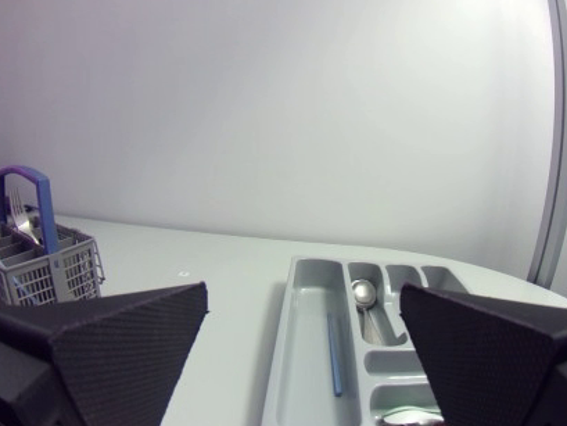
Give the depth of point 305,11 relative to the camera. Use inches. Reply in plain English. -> It's 26.9 inches away.
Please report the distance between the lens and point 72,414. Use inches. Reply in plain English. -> Depth: 1.4 inches.
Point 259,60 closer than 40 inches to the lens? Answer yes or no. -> Yes
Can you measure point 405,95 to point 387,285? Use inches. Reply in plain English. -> My estimate is 19.8 inches.
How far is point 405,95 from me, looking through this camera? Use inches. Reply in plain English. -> I'd estimate 28.0 inches.
